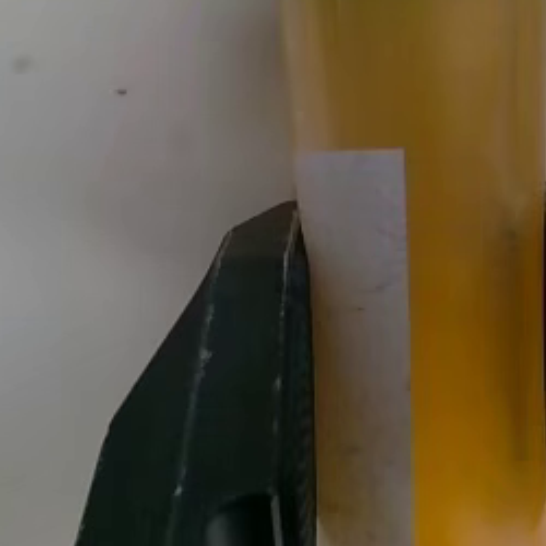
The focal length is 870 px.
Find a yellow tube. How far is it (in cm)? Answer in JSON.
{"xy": [411, 38], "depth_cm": 7.7}
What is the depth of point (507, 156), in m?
0.080
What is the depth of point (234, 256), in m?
0.080
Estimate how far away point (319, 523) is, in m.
0.085
